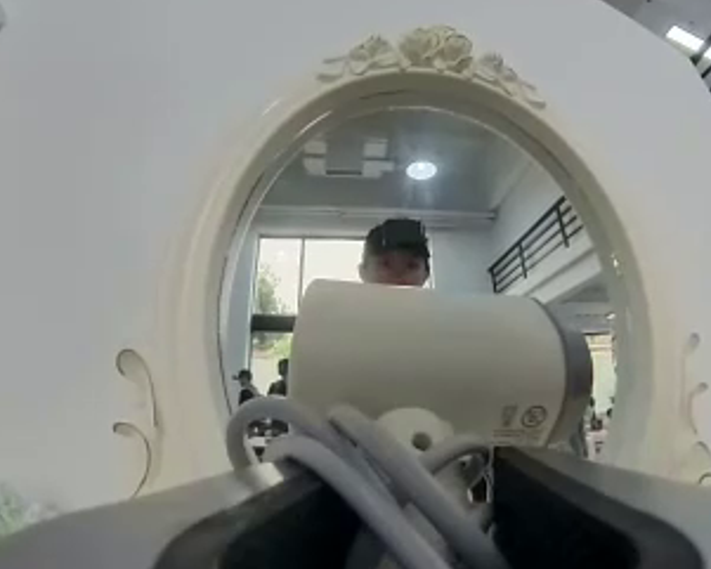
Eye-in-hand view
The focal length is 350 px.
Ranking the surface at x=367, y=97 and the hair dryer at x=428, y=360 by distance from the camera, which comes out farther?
surface at x=367, y=97
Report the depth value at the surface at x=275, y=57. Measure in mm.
462
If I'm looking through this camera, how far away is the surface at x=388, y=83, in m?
0.426
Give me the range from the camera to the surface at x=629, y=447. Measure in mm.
288
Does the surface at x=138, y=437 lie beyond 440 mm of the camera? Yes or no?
no
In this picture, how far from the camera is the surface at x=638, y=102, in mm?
501
